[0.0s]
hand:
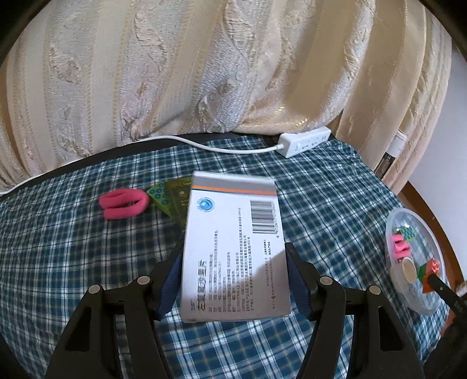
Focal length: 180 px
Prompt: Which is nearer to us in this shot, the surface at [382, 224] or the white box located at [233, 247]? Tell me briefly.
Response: The white box located at [233, 247] is nearer the lens.

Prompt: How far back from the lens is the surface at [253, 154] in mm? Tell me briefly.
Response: Looks like 348 millimetres.

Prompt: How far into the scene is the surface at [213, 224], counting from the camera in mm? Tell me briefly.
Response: Estimated at 107 millimetres.

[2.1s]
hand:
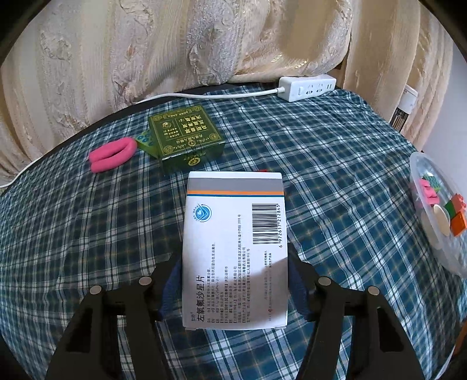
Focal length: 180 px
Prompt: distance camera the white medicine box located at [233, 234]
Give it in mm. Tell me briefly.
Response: Approximately 104 millimetres.

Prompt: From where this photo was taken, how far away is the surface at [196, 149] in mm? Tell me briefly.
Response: Estimated at 160 millimetres.

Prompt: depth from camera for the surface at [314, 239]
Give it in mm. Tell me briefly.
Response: Around 138 millimetres.

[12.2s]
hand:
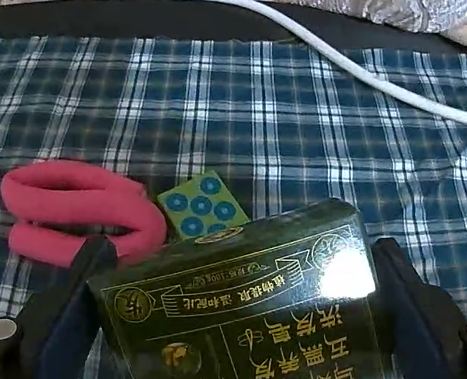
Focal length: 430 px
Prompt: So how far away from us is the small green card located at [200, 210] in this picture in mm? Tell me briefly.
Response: Looks like 191 millimetres.

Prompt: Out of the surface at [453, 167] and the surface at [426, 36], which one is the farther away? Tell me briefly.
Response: The surface at [426, 36], by depth.

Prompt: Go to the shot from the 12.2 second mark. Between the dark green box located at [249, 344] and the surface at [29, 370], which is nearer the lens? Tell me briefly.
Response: That would be the surface at [29, 370].

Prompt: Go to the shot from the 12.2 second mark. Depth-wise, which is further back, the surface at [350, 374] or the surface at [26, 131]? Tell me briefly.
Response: That's the surface at [26, 131].

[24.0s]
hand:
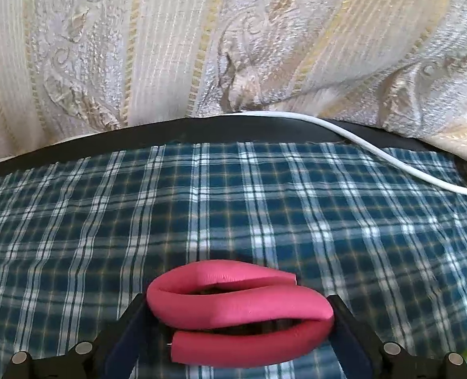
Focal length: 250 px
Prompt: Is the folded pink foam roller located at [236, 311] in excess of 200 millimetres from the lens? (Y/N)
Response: N

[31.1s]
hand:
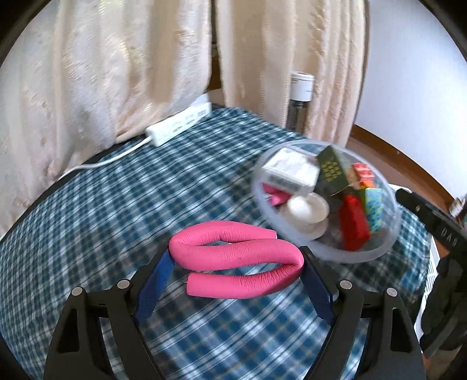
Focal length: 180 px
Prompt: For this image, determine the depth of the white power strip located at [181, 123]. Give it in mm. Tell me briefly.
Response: The white power strip located at [181, 123] sits about 385 millimetres away.

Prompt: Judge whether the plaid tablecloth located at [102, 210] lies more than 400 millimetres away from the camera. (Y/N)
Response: N

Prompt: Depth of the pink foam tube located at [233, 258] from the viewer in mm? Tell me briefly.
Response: I'd say 100 millimetres.

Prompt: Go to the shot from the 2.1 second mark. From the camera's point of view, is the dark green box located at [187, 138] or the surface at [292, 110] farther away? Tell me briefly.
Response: The surface at [292, 110] is further.

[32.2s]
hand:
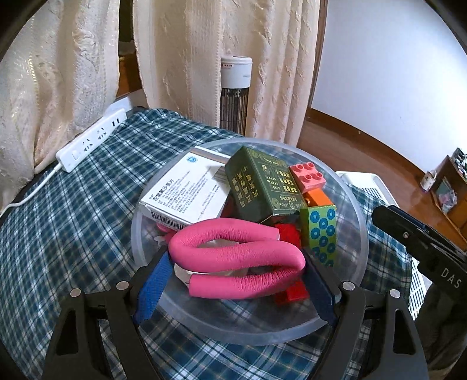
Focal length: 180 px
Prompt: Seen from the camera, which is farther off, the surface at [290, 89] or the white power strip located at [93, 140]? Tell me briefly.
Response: Looks like the surface at [290, 89].

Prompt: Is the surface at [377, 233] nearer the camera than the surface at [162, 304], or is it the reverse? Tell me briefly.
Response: That's the surface at [162, 304].

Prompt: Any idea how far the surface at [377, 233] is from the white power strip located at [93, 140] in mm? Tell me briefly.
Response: Best guess: 501 millimetres.

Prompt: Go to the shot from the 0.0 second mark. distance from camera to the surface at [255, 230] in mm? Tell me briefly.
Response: Depth: 109 millimetres.

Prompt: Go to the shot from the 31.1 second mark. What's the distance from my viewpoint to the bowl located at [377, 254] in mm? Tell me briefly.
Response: Its depth is about 139 millimetres.

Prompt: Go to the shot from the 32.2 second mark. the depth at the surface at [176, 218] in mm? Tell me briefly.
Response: Close to 127 millimetres.

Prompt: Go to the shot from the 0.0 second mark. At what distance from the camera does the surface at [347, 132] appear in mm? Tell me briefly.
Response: The camera is 492 millimetres from the surface at [347, 132].

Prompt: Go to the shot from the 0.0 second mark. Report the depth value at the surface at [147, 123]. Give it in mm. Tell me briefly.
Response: Depth: 305 millimetres.

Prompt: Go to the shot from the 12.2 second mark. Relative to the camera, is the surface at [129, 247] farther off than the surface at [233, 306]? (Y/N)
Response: Y

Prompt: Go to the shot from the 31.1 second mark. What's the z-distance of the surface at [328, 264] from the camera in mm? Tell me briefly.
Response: It's 173 millimetres away.

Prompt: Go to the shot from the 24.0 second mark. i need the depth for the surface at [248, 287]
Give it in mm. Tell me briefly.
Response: 109 millimetres, roughly.

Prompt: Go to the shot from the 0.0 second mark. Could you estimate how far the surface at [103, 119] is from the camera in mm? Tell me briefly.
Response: That's 260 millimetres.

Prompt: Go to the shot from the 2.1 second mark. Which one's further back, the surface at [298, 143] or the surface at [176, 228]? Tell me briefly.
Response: The surface at [298, 143] sits farther back.

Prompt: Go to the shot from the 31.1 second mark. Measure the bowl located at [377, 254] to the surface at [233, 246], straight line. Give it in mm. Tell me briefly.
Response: That's roughly 158 millimetres.

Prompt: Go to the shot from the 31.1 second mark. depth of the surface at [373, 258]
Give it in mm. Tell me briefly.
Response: The depth is 138 millimetres.

